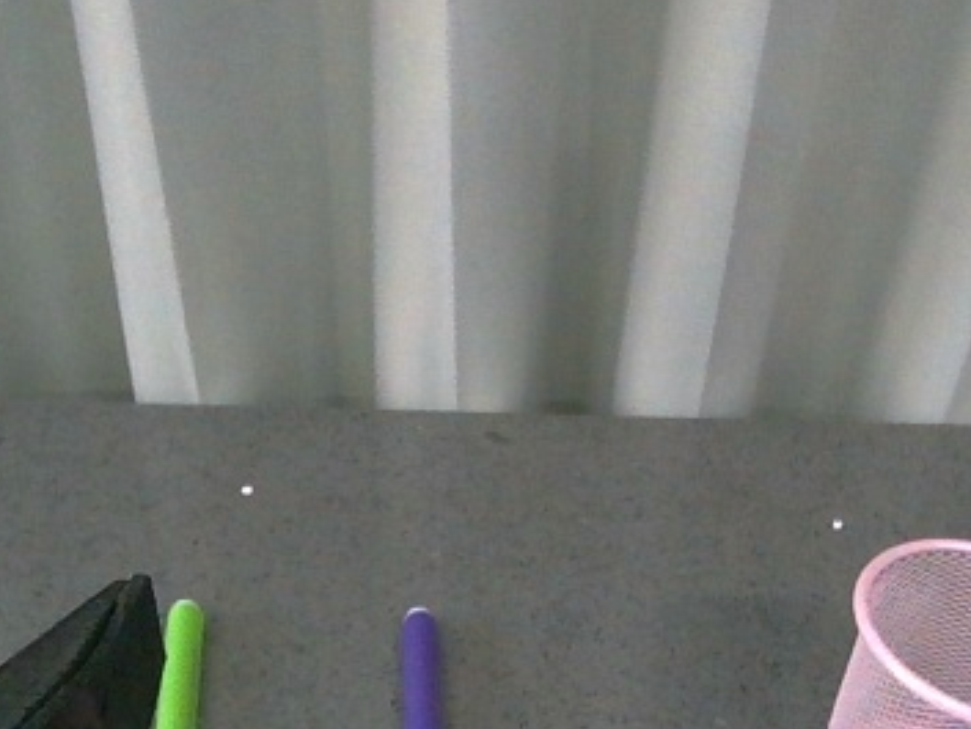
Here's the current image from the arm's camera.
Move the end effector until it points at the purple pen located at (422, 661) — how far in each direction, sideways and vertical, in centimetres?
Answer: Roughly 3.8 centimetres left and 26.1 centimetres down.
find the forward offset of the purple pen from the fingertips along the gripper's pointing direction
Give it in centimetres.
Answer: 26.9 centimetres forward.
